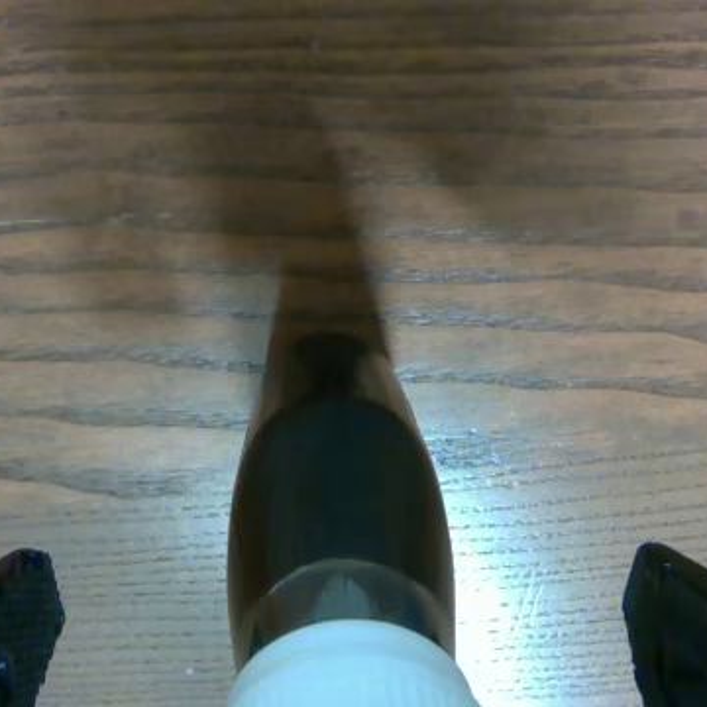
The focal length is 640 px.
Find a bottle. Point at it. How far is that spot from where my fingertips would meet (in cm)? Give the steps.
Where the fingertips would meet: pixel (318, 580), depth ≈ 9.5 cm
Bottle: pixel (342, 552), depth ≈ 7.7 cm
Forward = object depth - fingertip depth = 7.7 - 9.5 = -1.8 cm
Right of the fingertips ≈ 0.3 cm
Down from the fingertips ≈ -1.0 cm
Total distance = sqrt(forward^2 + right^2 + down^2) = sqrt((-1.8)^2 + 0.3^2 + (-1.0)^2) = 2.1 cm
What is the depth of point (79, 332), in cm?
15.4
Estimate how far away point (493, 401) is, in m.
0.160
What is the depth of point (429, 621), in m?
0.072
